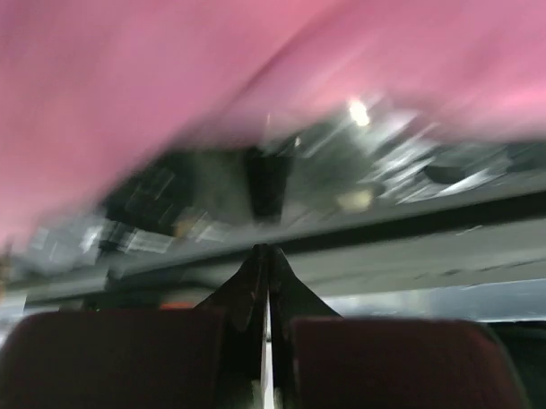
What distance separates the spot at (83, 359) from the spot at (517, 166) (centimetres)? 11.6 centimetres.
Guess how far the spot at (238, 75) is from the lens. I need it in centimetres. 7.1 centimetres.
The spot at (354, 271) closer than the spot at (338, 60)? Nope.
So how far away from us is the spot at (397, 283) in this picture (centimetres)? 22.3 centimetres.
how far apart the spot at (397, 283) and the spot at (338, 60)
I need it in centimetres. 18.7 centimetres.
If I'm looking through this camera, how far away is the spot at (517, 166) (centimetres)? 10.1 centimetres.
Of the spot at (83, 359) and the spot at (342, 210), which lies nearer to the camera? The spot at (83, 359).
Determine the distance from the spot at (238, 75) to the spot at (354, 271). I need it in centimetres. 15.8 centimetres.
